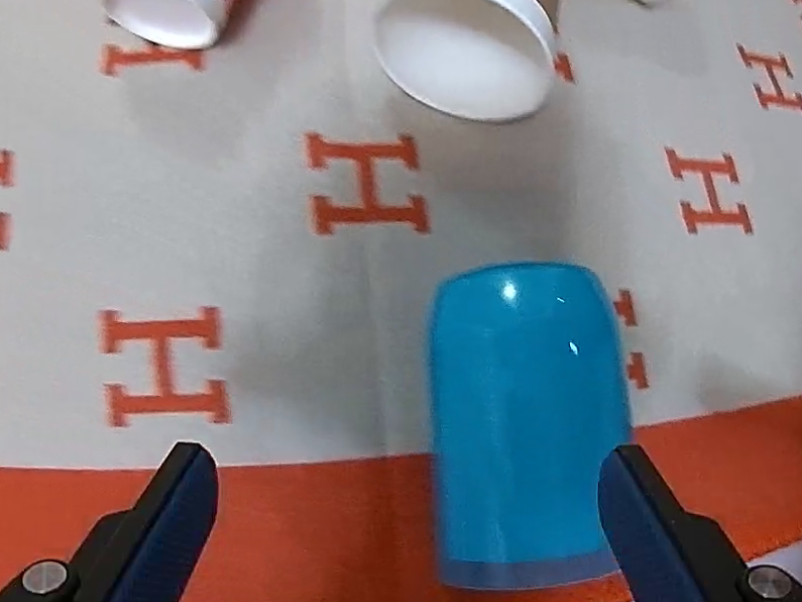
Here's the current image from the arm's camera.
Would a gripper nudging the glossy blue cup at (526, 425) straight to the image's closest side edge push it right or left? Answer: right
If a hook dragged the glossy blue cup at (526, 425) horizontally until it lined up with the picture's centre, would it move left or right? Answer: left
